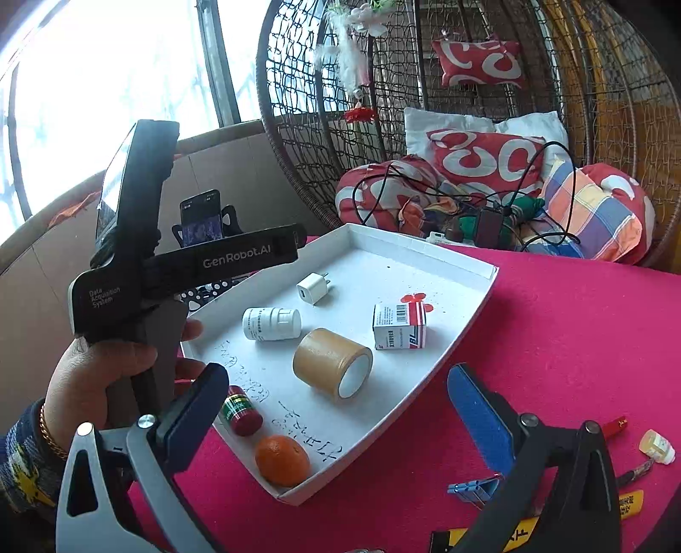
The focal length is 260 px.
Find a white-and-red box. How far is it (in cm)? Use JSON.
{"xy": [400, 323], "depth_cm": 22.8}
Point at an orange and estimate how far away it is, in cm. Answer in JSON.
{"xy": [282, 461], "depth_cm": 14.0}
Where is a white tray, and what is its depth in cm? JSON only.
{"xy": [358, 258], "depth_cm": 39.7}
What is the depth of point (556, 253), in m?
0.34
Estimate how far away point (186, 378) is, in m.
0.14
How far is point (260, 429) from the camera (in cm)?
19.9
